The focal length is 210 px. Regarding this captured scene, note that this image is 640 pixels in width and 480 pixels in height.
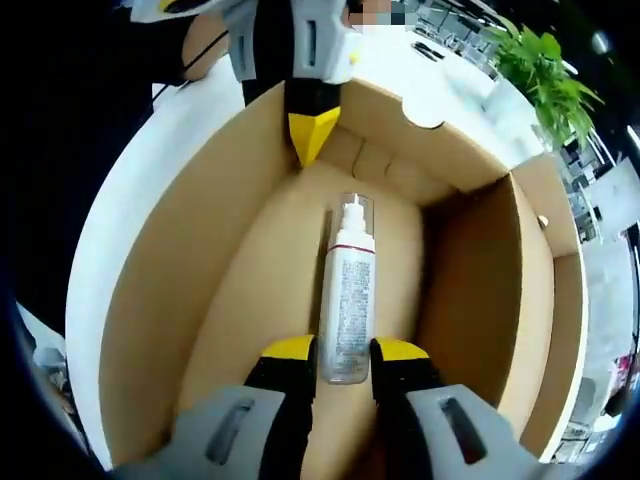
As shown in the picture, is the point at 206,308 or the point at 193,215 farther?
the point at 206,308

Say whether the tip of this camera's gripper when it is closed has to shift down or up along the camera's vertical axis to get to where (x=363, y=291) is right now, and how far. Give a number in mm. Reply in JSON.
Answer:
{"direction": "up", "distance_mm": 29}

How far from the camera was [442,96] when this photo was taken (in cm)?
29.5

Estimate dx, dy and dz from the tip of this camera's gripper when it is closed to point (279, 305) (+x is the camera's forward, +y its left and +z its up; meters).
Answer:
(0.006, 0.048, 0.015)

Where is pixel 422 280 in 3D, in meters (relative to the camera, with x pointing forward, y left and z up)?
(0.160, -0.071, -0.029)

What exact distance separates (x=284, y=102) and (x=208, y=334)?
154 millimetres

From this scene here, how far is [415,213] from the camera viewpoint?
0.583ft

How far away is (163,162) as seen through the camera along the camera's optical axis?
0.497ft

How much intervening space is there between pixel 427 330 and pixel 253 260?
0.136 meters

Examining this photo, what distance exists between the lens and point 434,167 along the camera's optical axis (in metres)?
0.136

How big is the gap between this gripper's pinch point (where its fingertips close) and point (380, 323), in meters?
0.027

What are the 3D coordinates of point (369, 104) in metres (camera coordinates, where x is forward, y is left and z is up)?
(0.111, -0.022, 0.089)

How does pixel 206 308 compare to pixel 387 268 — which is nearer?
pixel 206 308

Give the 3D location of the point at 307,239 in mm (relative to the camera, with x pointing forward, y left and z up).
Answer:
(151, 19, 4)

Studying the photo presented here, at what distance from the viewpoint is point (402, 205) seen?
177mm

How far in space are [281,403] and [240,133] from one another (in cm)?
10.6

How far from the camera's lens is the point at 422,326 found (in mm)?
145

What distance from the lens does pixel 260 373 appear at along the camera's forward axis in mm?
67

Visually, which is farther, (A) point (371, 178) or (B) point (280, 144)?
(A) point (371, 178)

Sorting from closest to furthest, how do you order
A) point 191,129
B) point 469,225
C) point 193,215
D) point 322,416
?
1. point 193,215
2. point 322,416
3. point 469,225
4. point 191,129

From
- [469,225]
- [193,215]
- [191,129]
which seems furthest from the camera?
[191,129]

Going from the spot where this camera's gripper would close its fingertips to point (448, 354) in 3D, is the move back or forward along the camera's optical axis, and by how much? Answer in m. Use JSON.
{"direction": "back", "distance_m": 0.021}

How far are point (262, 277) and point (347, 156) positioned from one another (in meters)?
0.113

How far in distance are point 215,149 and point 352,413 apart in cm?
18.1

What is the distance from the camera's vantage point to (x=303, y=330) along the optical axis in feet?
0.433

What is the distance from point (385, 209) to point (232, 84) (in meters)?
0.269

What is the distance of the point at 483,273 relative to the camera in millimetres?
110
